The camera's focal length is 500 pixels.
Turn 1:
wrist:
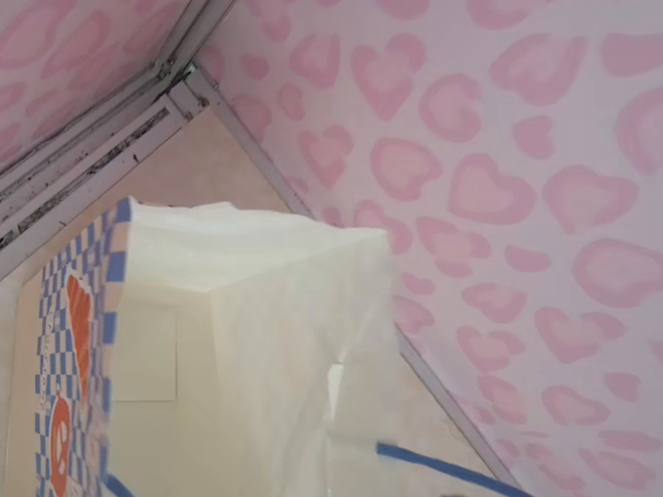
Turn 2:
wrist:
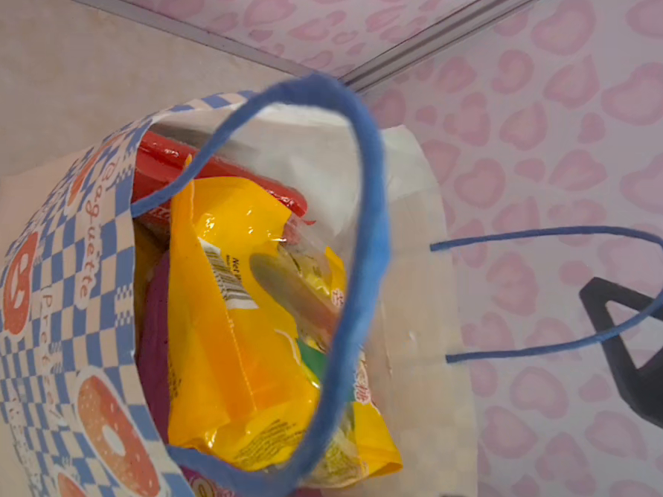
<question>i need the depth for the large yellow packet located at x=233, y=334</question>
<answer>0.215 m</answer>
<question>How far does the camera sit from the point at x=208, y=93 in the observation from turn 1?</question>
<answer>0.581 m</answer>
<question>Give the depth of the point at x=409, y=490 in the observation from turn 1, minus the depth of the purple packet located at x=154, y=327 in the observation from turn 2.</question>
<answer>0.379 m</answer>
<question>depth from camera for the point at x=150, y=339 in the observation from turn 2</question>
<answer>0.247 m</answer>
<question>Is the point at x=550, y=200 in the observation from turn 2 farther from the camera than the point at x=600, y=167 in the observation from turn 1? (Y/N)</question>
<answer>Y</answer>
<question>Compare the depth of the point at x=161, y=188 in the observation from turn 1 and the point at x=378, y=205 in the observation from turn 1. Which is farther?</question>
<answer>the point at x=378, y=205 in the observation from turn 1</answer>
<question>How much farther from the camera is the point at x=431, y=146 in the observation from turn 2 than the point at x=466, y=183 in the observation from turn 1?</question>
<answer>0.386 m</answer>
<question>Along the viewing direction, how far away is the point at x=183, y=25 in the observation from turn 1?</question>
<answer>0.511 m</answer>
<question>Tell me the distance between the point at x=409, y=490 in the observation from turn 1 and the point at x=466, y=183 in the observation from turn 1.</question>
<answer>0.338 m</answer>
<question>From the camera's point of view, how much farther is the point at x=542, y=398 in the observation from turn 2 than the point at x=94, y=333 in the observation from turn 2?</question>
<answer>0.682 m</answer>
